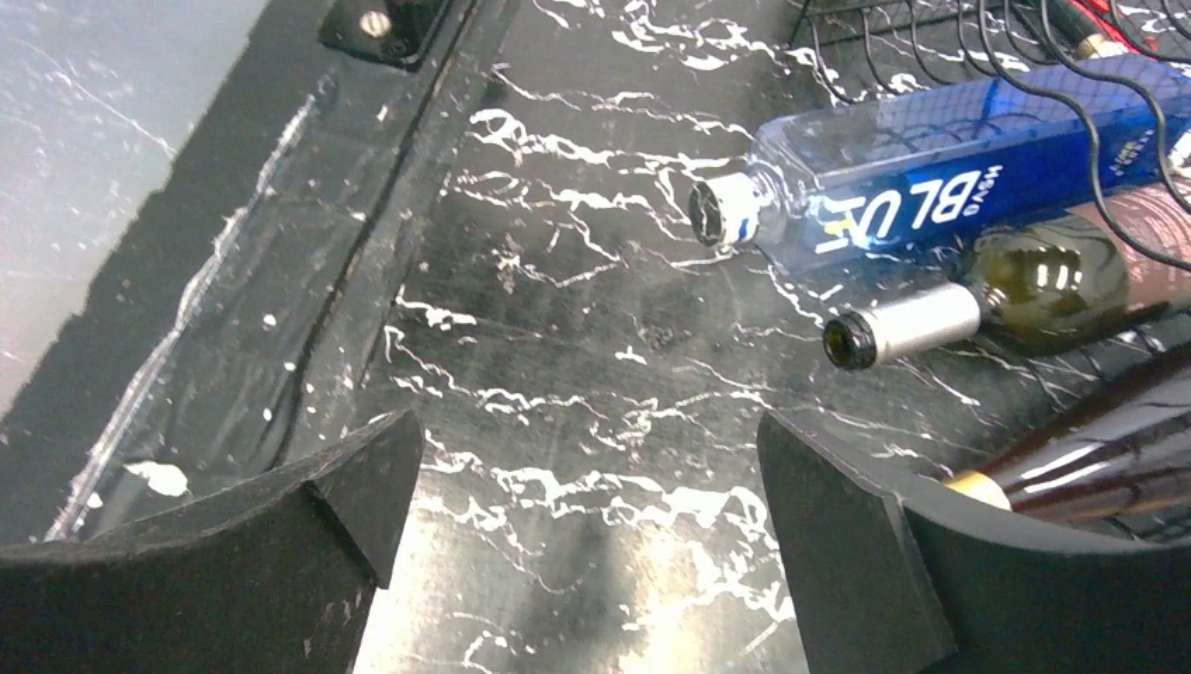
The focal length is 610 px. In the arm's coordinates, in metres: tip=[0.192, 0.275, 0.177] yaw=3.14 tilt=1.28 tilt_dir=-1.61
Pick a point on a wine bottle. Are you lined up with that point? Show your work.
Wine bottle: at (1101, 466)
Where the gripper would land if lowered vertically: (552, 512)
Error right in the picture ≈ 0.239 m
Error up in the picture ≈ 0.010 m
Picture right, in the arm's axes = (cos(yaw), sin(yaw)) = (cos(3.14), sin(3.14)) = (-1.000, 0.002)
Picture up, in the arm's axes = (-sin(yaw), cos(yaw)) = (-0.002, -1.000)
Move = error right × picture right + error up × picture up = 0.239 × (-1.000, 0.002) + 0.010 × (-0.002, -1.000) = (-0.239, -0.010) m
Goal = tip + move = (0.192, 0.275) + (-0.239, -0.010) = (-0.047, 0.265) m
Distance to move = √((-0.239)² + (-0.010)²) = 0.239 m
Lined up (within 0.02 m)? 0.239 ≥ 0.02, so no
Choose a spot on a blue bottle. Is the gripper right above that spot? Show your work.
Blue bottle: at (874, 176)
Where the gripper would land if lowered vertically: (552, 512)
Error right in the picture ≈ 0.143 m
Error up in the picture ≈ 0.141 m
Picture right, in the arm's axes = (cos(yaw), sin(yaw)) = (cos(3.14), sin(3.14)) = (-1.000, 0.002)
Picture up, in the arm's axes = (-sin(yaw), cos(yaw)) = (-0.002, -1.000)
Move = error right × picture right + error up × picture up = 0.143 × (-1.000, 0.002) + 0.141 × (-0.002, -1.000) = (-0.143, -0.141) m
Goal = tip + move = (0.192, 0.275) + (-0.143, -0.141) = (0.049, 0.134) m
Distance to move = √((-0.143)² + (-0.141)²) = 0.201 m
Lined up (within 0.02 m)? 0.201 ≥ 0.02, so no
